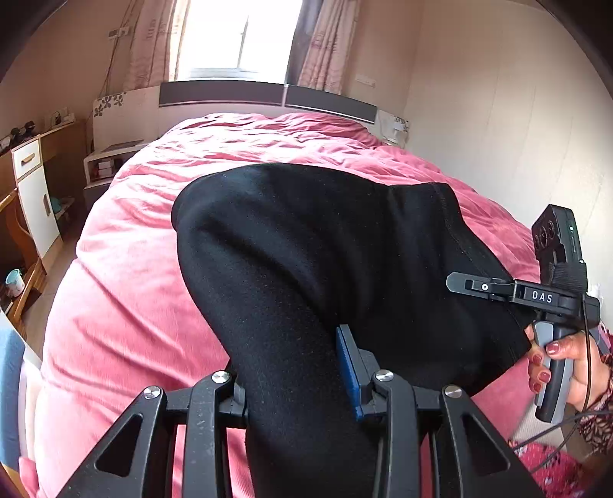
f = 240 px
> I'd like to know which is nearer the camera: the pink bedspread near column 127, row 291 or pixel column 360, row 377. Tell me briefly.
Should be pixel column 360, row 377.
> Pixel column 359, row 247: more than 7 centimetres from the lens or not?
Yes.
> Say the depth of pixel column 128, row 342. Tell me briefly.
18.1 centimetres from the camera.
